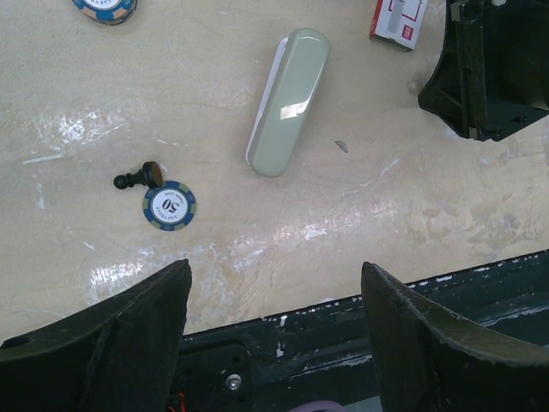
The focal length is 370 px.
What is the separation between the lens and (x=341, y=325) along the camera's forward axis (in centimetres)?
34.5

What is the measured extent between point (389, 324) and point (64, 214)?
0.850 feet

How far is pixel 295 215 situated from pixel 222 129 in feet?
0.306

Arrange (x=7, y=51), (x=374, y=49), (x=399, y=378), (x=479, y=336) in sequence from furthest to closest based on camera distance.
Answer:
(x=374, y=49)
(x=7, y=51)
(x=399, y=378)
(x=479, y=336)

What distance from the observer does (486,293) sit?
1.229ft

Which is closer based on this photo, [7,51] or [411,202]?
[7,51]

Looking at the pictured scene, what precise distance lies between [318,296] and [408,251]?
0.098m

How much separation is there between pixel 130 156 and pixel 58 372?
0.777 feet

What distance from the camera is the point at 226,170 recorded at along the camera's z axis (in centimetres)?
29.9

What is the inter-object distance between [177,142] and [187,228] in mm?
69

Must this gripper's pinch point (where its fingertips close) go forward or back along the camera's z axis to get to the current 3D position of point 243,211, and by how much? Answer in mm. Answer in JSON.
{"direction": "forward", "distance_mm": 160}

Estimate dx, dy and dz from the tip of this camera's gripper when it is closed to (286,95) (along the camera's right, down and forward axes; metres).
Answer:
(0.007, -0.100, 0.101)

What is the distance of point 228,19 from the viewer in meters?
0.278

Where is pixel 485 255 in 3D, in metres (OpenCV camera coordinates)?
(0.220, 0.051, 0.369)

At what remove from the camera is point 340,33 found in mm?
297

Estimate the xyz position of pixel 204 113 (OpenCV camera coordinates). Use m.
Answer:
(-0.053, -0.071, 0.287)

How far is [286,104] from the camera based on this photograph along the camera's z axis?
252 millimetres

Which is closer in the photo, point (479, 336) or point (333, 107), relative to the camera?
point (479, 336)

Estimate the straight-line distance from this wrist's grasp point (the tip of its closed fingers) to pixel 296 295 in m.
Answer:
0.193

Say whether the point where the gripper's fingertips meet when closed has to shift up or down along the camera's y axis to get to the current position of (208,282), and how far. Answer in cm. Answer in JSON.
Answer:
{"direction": "down", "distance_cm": 3.9}

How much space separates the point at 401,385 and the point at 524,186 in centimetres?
35.7

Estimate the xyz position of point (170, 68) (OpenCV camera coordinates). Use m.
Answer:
(-0.076, -0.102, 0.277)

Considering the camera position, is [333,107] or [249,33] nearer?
[249,33]

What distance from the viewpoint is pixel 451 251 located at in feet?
1.179

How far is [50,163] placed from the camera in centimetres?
27.2

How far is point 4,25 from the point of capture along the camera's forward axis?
252mm

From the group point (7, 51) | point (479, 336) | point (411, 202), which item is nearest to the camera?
point (479, 336)
